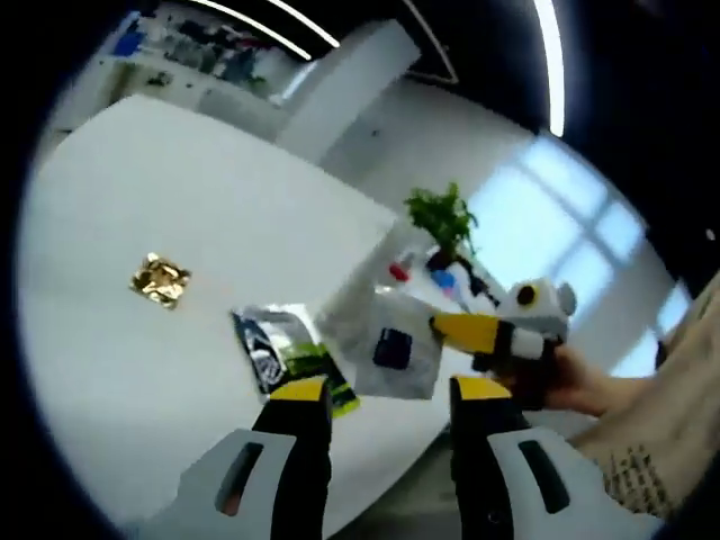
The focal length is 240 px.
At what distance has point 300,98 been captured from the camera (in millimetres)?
1952

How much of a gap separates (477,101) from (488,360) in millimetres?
3226

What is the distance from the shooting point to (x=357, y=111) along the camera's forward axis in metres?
2.35

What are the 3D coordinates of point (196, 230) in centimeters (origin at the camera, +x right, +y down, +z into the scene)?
(-27.0, -6.8, 26.2)

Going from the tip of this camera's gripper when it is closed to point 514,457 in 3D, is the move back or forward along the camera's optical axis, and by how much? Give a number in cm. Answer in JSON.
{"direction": "back", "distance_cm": 7.8}

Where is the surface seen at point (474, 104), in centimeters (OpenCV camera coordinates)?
(113.1, -214.2, 222.9)

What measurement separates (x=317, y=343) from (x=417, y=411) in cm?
18.9

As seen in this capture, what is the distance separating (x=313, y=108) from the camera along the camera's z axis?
79.93 inches

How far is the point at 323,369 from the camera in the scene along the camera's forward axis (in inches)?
10.51

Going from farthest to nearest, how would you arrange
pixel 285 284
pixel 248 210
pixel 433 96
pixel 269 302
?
1. pixel 433 96
2. pixel 248 210
3. pixel 285 284
4. pixel 269 302

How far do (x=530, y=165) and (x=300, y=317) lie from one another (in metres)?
2.62

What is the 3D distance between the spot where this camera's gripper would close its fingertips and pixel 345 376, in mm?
191

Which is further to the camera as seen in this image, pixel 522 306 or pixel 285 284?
pixel 285 284

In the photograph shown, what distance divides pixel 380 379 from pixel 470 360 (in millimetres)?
588

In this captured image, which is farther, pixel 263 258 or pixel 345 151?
pixel 345 151

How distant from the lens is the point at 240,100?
717 mm

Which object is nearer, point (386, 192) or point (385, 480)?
point (385, 480)

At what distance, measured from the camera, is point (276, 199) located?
52.0cm

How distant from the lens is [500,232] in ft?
6.89

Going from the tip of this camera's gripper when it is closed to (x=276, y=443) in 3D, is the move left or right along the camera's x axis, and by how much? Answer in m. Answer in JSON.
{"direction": "left", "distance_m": 0.029}

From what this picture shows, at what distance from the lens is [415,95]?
258.5 cm

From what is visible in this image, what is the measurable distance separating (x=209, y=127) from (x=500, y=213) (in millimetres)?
2354

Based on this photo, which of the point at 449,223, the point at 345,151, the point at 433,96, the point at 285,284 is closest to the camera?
the point at 285,284

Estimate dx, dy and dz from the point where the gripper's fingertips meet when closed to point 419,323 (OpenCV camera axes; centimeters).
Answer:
(2.6, -2.0, 2.8)

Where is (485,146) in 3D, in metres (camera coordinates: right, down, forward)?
(1.130, -1.434, 2.178)

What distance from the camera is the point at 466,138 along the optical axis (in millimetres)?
2274

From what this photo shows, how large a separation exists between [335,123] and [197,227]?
2720mm
